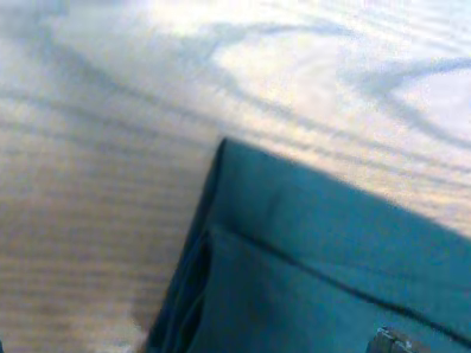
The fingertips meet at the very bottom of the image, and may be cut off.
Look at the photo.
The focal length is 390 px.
Seen from the wrist camera, the cuff @ (303, 308) is offset from the fingertips by 5.4 centimeters to the right.
The forward offset of the cuff @ (303, 308) from the gripper's fingertips along the gripper's pointing direction is 6.9 centimeters.
